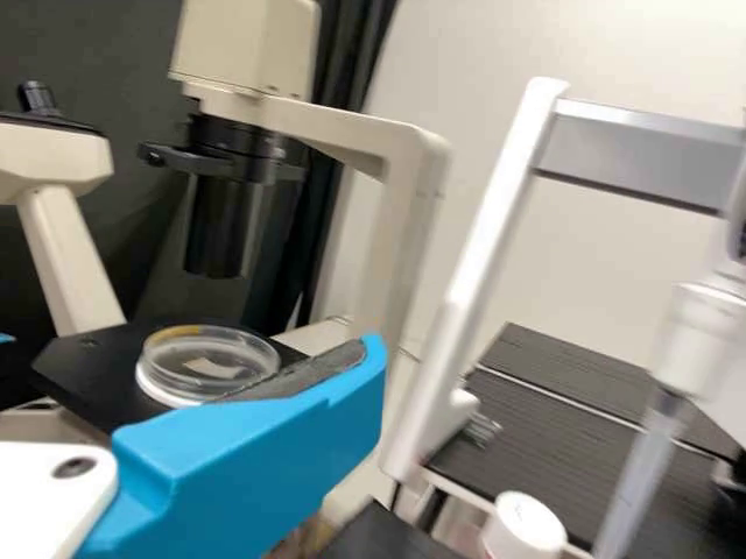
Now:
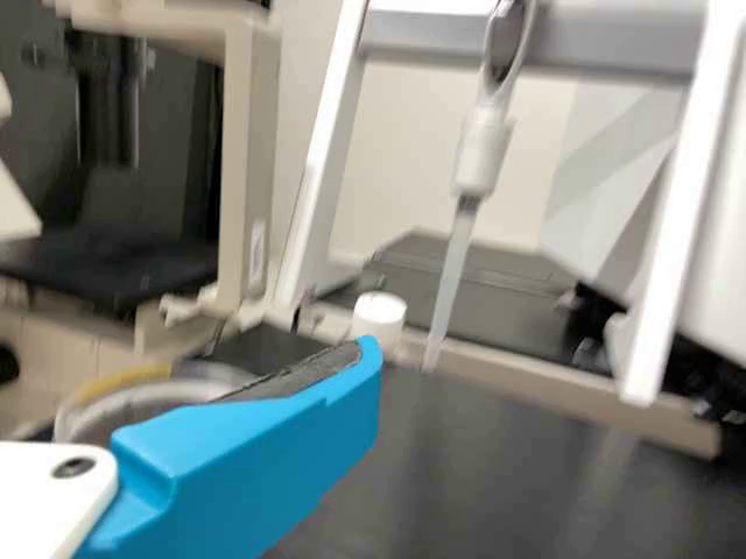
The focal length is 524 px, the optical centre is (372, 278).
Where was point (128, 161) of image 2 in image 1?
[237, 266]
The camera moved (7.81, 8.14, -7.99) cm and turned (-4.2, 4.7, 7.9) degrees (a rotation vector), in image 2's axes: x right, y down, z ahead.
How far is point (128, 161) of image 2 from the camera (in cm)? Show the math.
Same point in image 1: (237, 266)
Lens distortion: small
Without the rotation = (237, 266) rotated by (4.2, -4.7, -7.9) degrees = (187, 249)
Parallax in y = 249 − 161 = 88 px
Pixels from centre = 249 − 278 = -29 px
Depth = (focal length × move down − pixels from centre × move ahead) / parallax = (524 × 8.14 − (-29) × (-7.99)) / 88 = (4265.36 − 231.71) / 88 = 4033.65 / 88 = 45.8 cm
